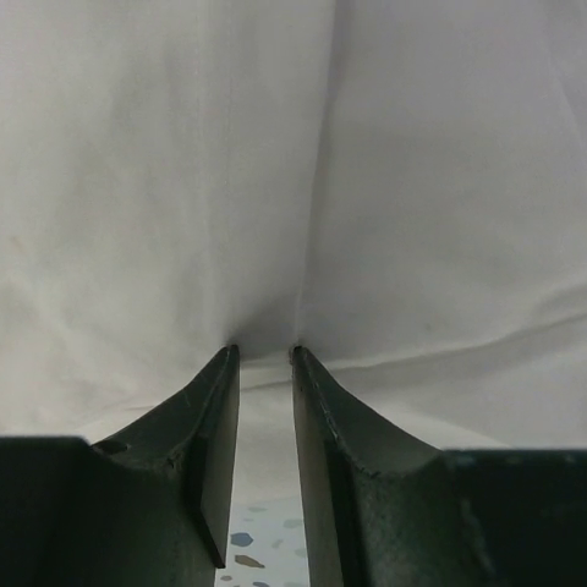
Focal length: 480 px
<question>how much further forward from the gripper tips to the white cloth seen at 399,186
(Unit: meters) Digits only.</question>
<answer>0.014</answer>
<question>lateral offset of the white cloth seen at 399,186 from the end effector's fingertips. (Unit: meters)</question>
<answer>right: 0.033</answer>
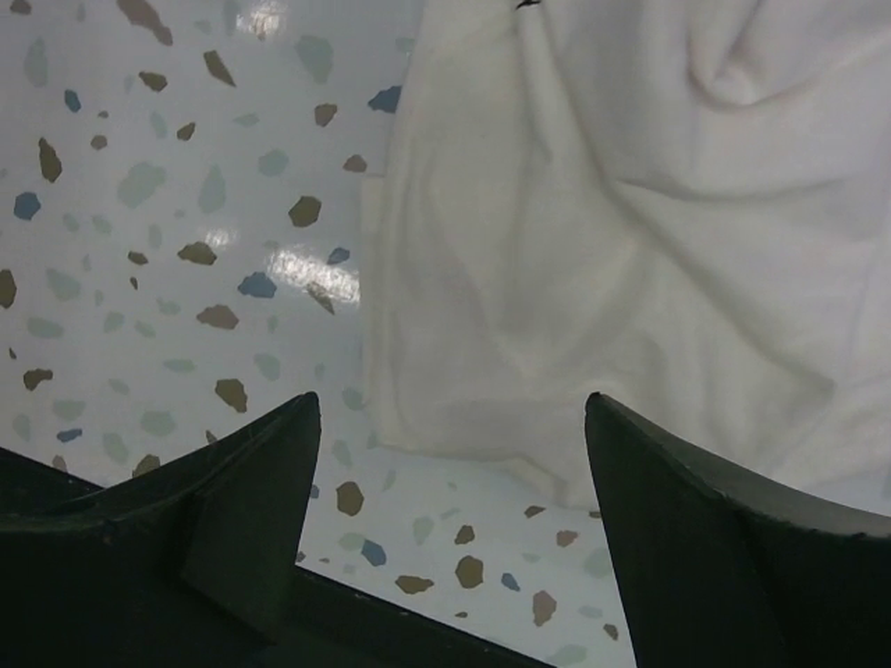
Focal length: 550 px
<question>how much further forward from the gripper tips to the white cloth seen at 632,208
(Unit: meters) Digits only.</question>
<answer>0.103</answer>
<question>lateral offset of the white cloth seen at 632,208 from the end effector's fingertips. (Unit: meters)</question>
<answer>right: 0.073</answer>
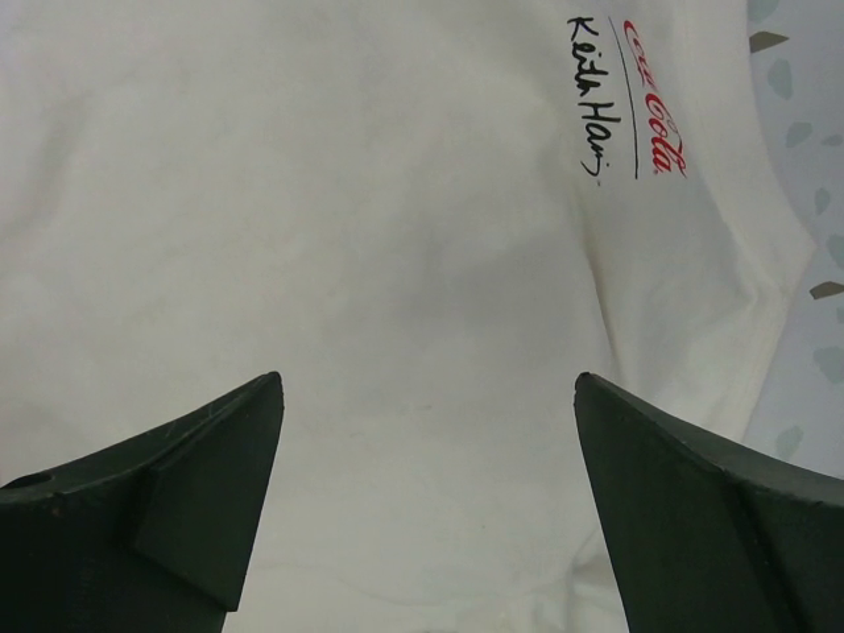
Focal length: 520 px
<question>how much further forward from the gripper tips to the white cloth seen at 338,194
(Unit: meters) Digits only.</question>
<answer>0.132</answer>
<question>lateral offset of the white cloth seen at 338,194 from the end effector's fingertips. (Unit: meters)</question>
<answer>left: 0.046</answer>
